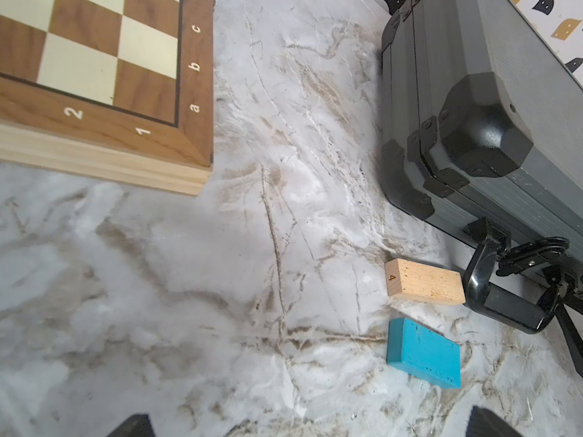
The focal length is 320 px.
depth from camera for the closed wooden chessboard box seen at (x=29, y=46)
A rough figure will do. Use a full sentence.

Looking through the camera, the closed wooden chessboard box seen at (x=29, y=46) is about 0.14 m away.

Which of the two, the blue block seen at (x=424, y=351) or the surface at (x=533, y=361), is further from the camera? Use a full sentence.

From the camera's viewpoint, the farther of the blue block seen at (x=424, y=351) and the surface at (x=533, y=361) is the surface at (x=533, y=361).

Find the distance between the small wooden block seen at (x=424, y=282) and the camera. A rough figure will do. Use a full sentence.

Along the camera's viewing axis, the small wooden block seen at (x=424, y=282) is 0.24 m out.

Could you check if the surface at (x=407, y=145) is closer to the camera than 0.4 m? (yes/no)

Yes

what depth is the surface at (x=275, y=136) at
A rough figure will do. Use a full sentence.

The range from the camera to the surface at (x=275, y=136) is 0.23 m.

